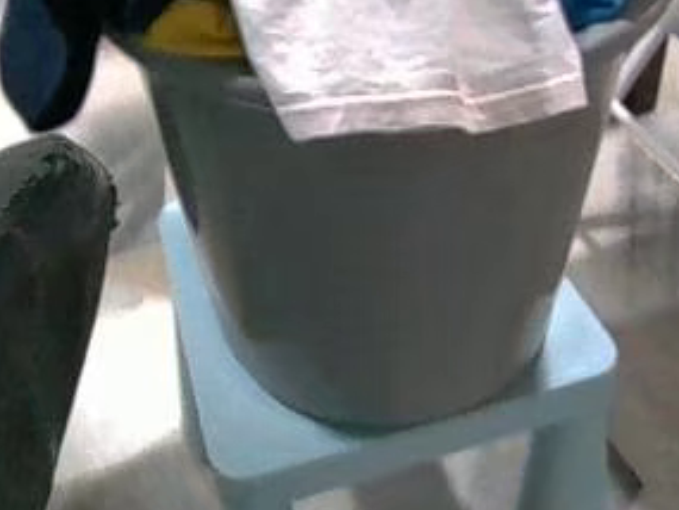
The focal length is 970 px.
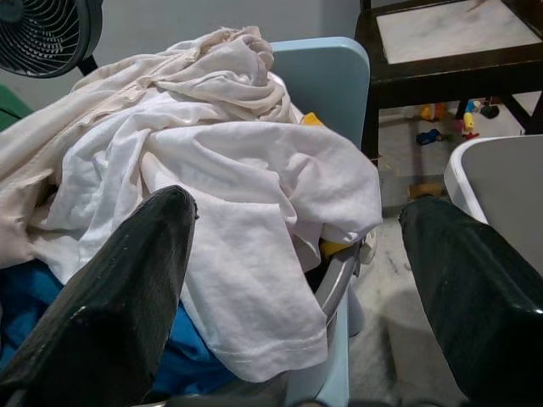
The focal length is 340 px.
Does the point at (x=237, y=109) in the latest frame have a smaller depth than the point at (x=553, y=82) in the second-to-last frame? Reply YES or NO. YES
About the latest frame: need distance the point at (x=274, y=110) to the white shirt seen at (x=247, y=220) about 0.098m
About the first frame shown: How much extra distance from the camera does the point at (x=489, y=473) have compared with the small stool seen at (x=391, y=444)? about 0.368m
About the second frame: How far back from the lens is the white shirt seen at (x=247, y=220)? about 0.183m
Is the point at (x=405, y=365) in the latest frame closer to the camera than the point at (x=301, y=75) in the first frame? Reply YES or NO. NO
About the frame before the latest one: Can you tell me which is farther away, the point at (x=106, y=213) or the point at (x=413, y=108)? the point at (x=413, y=108)
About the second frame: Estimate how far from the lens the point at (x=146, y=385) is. about 0.070m
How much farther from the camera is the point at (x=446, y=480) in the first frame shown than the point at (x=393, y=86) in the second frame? 0.326m
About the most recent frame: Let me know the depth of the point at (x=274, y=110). about 0.244m
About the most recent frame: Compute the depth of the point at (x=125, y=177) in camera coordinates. about 0.180m
